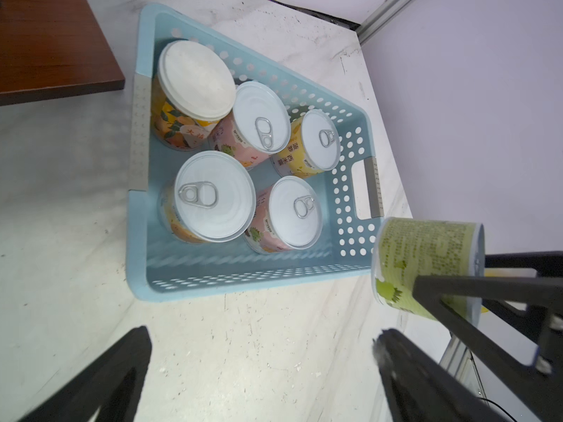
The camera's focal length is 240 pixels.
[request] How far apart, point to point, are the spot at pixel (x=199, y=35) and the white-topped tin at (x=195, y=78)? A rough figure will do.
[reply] about 41mm
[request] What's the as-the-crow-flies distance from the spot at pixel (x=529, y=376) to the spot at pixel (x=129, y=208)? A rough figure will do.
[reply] about 237mm
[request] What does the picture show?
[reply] A dark gripper holds a green-labelled can beside a light blue plastic basket with several colourful cans in it, on a pale marbled surface.
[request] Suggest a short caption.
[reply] Sorting cans into a basket
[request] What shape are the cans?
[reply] Short cylinders
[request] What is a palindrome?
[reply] A palindrome is a word or phrase that reads the same forwards and backwards, such as "level".
